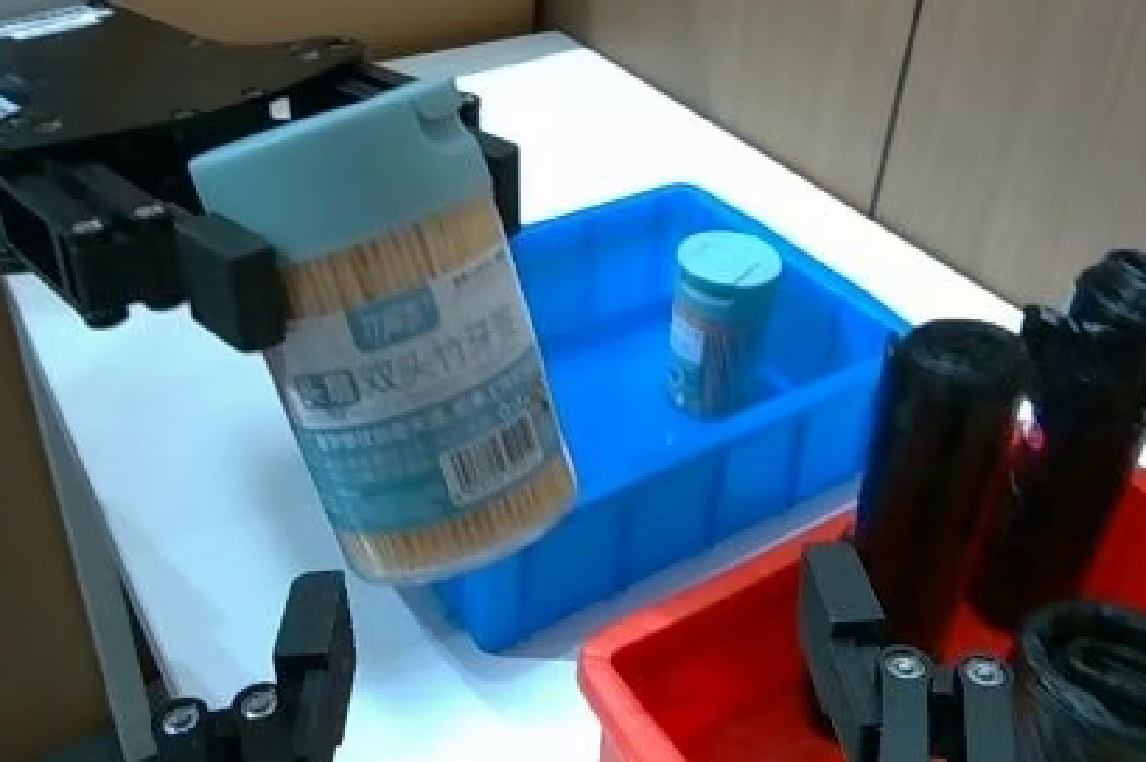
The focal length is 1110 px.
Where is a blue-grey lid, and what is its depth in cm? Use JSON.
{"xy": [326, 180], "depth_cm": 17.4}
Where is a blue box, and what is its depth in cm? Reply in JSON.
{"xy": [671, 480], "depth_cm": 42.7}
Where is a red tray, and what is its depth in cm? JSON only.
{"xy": [696, 679], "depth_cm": 37.2}
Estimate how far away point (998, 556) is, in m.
0.427
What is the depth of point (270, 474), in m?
0.493
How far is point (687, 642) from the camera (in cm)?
35.8
